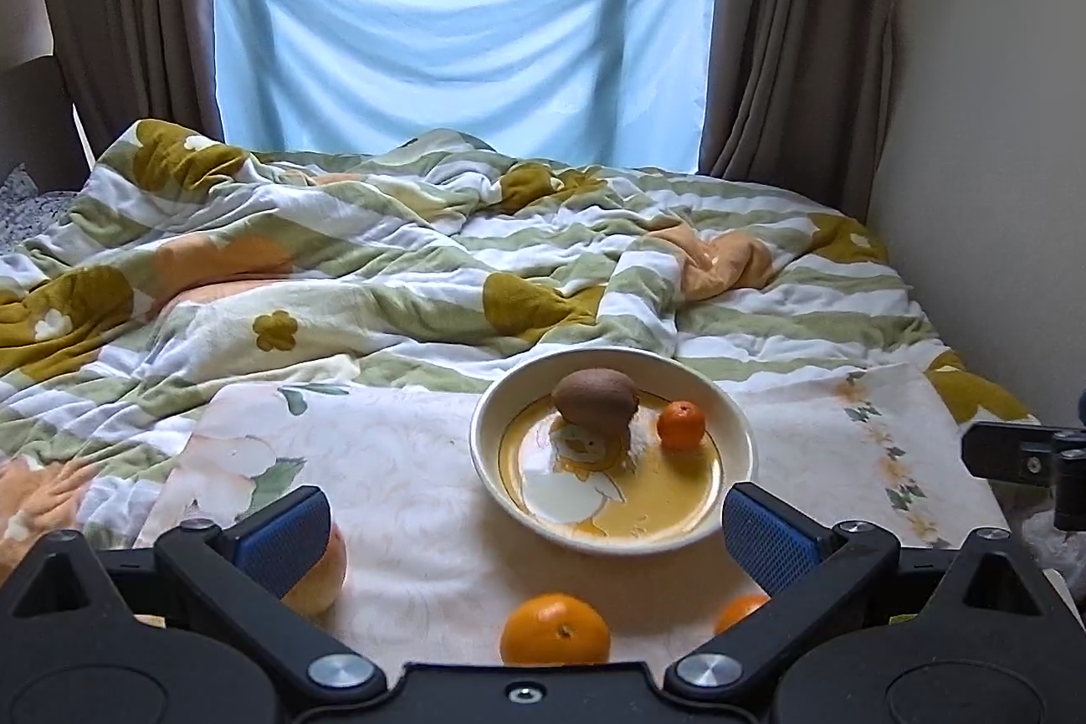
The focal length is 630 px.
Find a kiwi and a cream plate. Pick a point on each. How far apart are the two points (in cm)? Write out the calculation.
Kiwi: at (596, 401), depth ≈ 42.9 cm
Cream plate: at (726, 461), depth ≈ 42.0 cm
Offset in the image plane ≈ 10.2 cm
Depth offset = 42.9 - 42.0 = 0.9 cm
Distance = √(offset in the image plane² + depth offset²) = √(10.2² + 0.9²) = 10.2 cm
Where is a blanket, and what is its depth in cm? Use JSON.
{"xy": [43, 393], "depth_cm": 69.8}
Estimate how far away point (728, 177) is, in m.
1.445
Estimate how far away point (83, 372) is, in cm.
75.6
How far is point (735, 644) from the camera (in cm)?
6.6
